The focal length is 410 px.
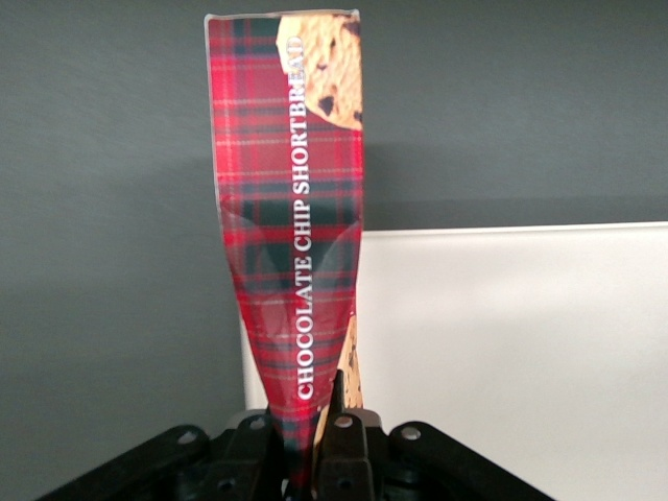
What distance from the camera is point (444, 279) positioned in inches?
11.97

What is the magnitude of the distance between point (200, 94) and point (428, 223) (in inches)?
7.13

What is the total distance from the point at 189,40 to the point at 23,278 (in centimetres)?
19.9

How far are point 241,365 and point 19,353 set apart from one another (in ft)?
0.52

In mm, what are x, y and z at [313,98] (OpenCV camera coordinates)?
(-6, -40, 103)

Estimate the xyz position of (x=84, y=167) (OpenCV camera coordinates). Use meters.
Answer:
(-0.170, -0.060, 0.271)

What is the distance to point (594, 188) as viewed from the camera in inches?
11.94

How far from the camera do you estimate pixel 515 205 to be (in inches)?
11.83

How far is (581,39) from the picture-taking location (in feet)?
0.93

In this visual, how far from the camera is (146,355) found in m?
0.30

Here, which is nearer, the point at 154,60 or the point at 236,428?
the point at 236,428

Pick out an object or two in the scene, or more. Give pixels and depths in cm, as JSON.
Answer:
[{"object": "red cookie box", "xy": [296, 241], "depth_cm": 10.4}]

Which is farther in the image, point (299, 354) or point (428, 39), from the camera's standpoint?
point (428, 39)

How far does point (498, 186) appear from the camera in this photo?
0.30m

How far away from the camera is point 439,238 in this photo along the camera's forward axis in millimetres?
298

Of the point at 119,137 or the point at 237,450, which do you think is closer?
the point at 237,450

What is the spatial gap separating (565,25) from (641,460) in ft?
1.15

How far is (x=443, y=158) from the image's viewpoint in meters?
0.29
